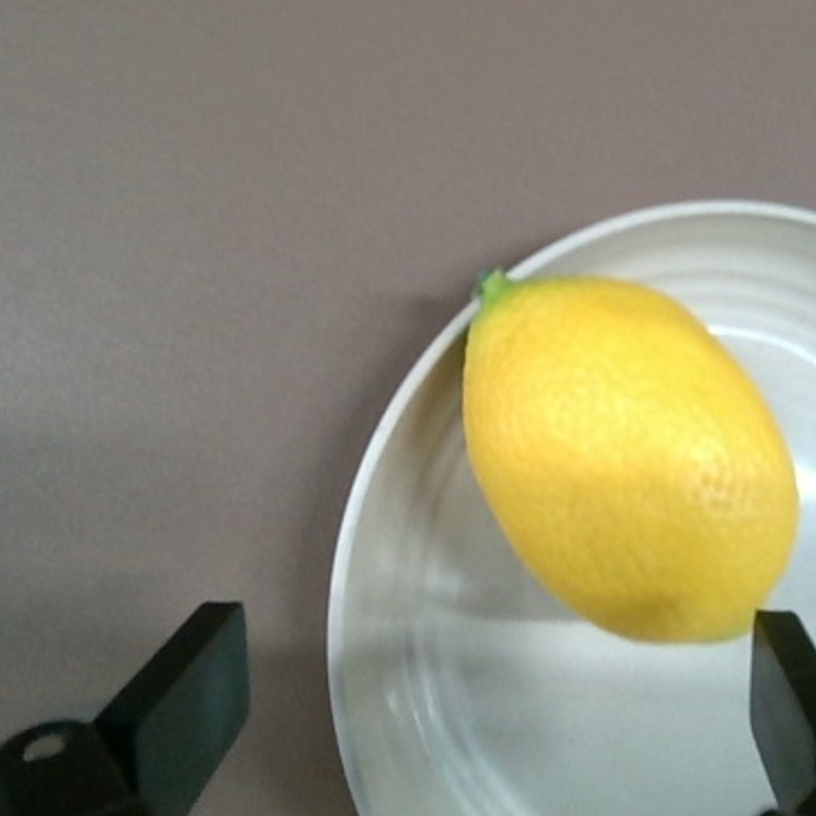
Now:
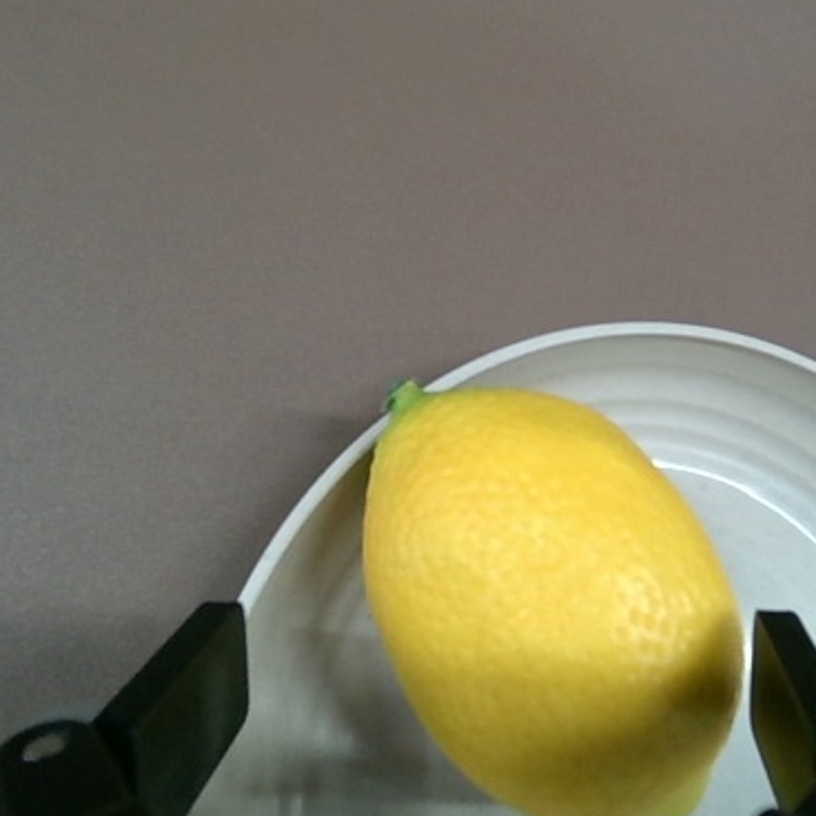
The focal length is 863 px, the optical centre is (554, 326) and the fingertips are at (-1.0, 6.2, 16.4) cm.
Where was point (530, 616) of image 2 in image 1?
[616, 482]
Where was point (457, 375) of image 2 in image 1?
[538, 260]
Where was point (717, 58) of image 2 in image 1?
out of view
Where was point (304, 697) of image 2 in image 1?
[416, 542]
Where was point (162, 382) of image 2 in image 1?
[268, 272]
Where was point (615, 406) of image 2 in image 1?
[679, 278]
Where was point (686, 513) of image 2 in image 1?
[748, 386]
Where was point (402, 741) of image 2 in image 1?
[501, 575]
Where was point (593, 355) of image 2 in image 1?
[661, 233]
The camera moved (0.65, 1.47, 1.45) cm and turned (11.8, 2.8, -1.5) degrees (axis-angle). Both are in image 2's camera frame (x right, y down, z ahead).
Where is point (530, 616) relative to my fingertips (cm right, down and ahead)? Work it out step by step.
Match in image 1: (616, 482)
Lens distortion: small
Without the rotation = (616, 482) rotated by (-11.8, -2.8, 1.5) degrees = (569, 676)
Shift in y = 676 − 616 = 60 px
Pixels from centre = 676 − 326 = 350 px
Depth = (focal length × move down − pixels from centre × move ahead) ÷ shift = (863 × 1.47 − 350 × 1.45) ÷ 60 = (1268.61 − 507.5) ÷ 60 = 761.11 ÷ 60 = 12.7 cm
Right of the camera = (x − centre x) × depth ÷ focal length = (530 − 554) × 12.7 ÷ 863 = -0.4 cm
Down from the camera = (y − centre y) × depth ÷ focal length = (616 − 326) × 12.7 ÷ 863 = 4.3 cm
From the fingertips = (right, down, depth) − fingertips = (-0.4, 4.3, 12.7) − (-1.0, 6.2, 16.4) = (0.6, -1.9, -3.7) cm
Between the fingers? no
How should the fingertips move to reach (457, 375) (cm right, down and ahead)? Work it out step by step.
Match in image 1: (538, 260)
Lens distortion: small
Without the rotation = (538, 260) rotated by (-11.8, -2.8, 1.5) degrees = (495, 438)
Shift in y = 438 − 375 = 63 px
Pixels from centre = 438 − 326 = 112 px
Depth = (focal length × move down − pixels from centre × move ahead) ÷ shift = (863 × 1.47 − 112 × 1.45) ÷ 63 = (1268.61 − 162.4) ÷ 63 = 1106.21 ÷ 63 = 17.6 cm
Right of the camera = (x − centre x) × depth ÷ focal length = (457 − 554) × 17.6 ÷ 863 = -2.0 cm
Down from the camera = (y − centre y) × depth ÷ focal length = (375 − 326) × 17.6 ÷ 863 = 1.0 cm
From the fingertips = (right, down, depth) − fingertips = (-2.0, 1.0, 17.6) − (-1.0, 6.2, 16.4) = (-1.0, -5.2, 1.2) cm
Between the fingers? no
